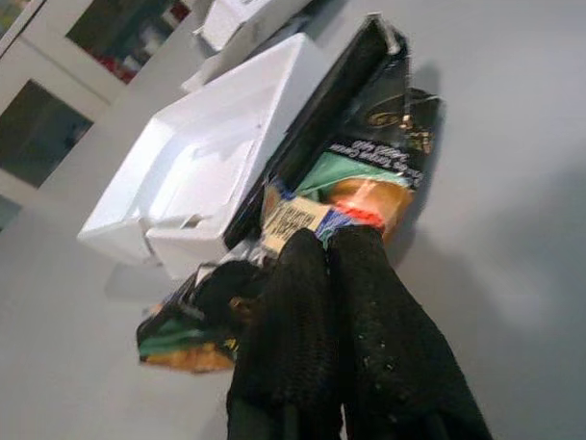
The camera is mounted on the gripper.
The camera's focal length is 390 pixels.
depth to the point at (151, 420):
0.151 m
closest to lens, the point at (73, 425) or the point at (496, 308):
the point at (496, 308)
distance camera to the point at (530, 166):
0.105 m
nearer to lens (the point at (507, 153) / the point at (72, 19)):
the point at (507, 153)
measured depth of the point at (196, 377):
0.149 m
